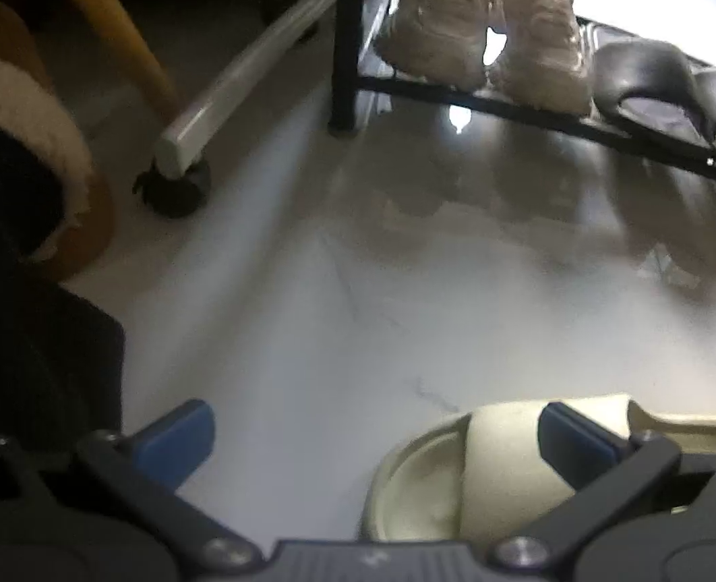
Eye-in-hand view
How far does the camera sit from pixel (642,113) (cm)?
Somewhere near 39.6 cm.
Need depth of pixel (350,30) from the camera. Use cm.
Depth: 34.4 cm.
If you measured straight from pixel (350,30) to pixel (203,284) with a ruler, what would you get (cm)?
My estimate is 21.0 cm.
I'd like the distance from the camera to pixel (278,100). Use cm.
About 45.1 cm from the camera.
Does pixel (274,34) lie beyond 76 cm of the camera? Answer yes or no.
No.
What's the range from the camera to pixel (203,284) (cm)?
It's roughly 31.7 cm from the lens.
